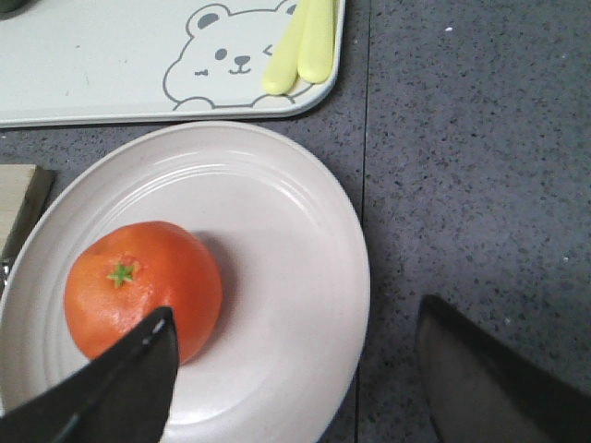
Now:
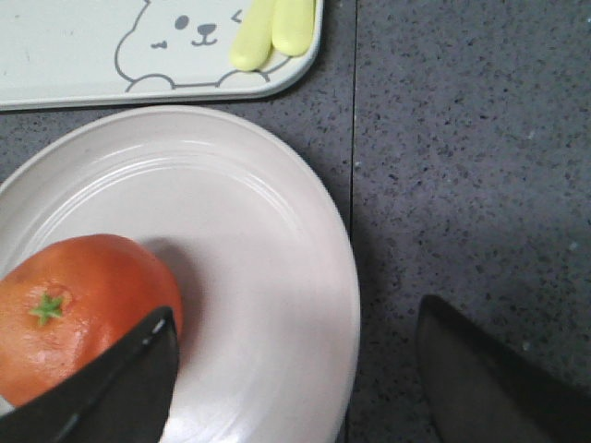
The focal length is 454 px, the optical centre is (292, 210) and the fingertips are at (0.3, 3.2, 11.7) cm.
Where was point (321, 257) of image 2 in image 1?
[338, 246]
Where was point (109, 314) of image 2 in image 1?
[170, 280]
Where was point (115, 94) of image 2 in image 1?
[164, 112]
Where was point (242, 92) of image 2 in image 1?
[271, 112]
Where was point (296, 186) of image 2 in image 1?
[319, 187]
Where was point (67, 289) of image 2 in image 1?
[137, 259]
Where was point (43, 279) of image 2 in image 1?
[117, 251]
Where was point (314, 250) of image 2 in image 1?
[332, 241]
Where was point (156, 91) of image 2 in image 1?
[199, 111]
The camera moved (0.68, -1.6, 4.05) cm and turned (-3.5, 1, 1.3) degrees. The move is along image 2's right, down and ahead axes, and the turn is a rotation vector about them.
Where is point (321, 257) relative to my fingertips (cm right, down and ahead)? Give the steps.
Same point in image 1: (338, 246)
Lens distortion: small
Without the rotation = (338, 246) rotated by (3.5, -1, -1.3) degrees = (330, 217)
Parallax in y = 217 − 257 = -40 px
Pixels from centre = 217 − 210 = 7 px
Depth = (focal length × move down − pixels from centre × move ahead) / parallax = (454 × (-1.6) − 7 × 4.05) / (-40) = (-726.4 − 28.35) / (-40) = -754.75 / (-40) = 18.9 cm
Right of the camera = (x − centre x) × depth / focal length = (321 − 292) × 18.9 / 454 = 1.2 cm
Down from the camera = (y − centre y) × depth / focal length = (257 − 210) × 18.9 / 454 = 2.0 cm
From the fingertips = (right, down, depth) − fingertips = (1.2, 2.0, 18.9) − (0.3, 3.2, 11.7) = (0.9, -1.2, 7.2) cm
Between the fingers? no
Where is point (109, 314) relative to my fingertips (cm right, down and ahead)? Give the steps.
Same point in image 1: (170, 280)
Lens distortion: small
Without the rotation = (170, 280) rotated by (3.5, -1, -1.3) degrees = (164, 255)
Parallax in y = 255 − 314 = -59 px
Pixels from centre = 255 − 210 = 45 px
Depth = (focal length × move down − pixels from centre × move ahead) / parallax = (454 × (-1.6) − 45 × 4.05) / (-59) = (-726.4 − 182.25) / (-59) = -908.65 / (-59) = 15.4 cm
Right of the camera = (x − centre x) × depth / focal length = (109 − 292) × 15.4 / 454 = -6.2 cm
Down from the camera = (y − centre y) × depth / focal length = (314 − 210) × 15.4 / 454 = 3.5 cm
From the fingertips = (right, down, depth) − fingertips = (-6.2, 3.5, 15.4) − (0.3, 3.2, 11.7) = (-6.5, 0.3, 3.7) cm
Between the fingers? no
